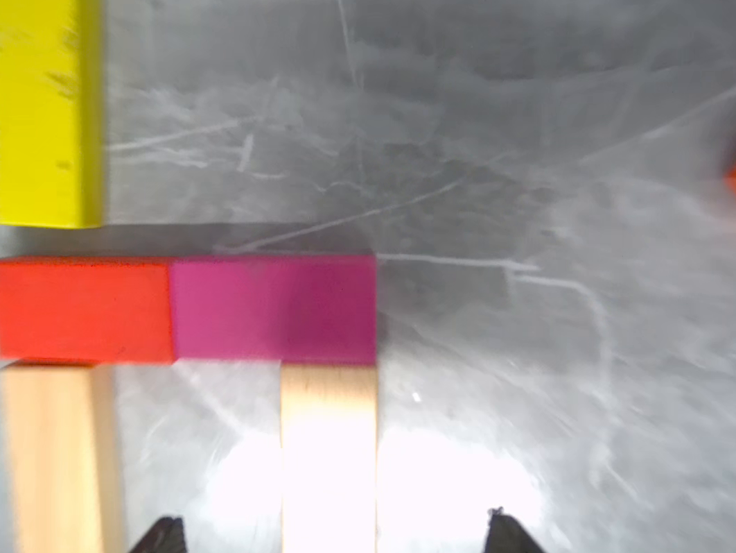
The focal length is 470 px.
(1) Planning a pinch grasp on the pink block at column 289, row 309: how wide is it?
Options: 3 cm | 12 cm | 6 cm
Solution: 3 cm
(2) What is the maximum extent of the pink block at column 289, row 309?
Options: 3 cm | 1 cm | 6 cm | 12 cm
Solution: 6 cm
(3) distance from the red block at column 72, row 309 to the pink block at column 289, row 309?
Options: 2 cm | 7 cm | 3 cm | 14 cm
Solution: 7 cm
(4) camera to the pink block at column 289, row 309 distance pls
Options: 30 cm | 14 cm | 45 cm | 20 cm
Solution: 14 cm
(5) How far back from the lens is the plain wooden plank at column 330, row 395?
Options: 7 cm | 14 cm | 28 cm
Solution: 14 cm
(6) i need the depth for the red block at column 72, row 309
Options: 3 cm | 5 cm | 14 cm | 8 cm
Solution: 14 cm
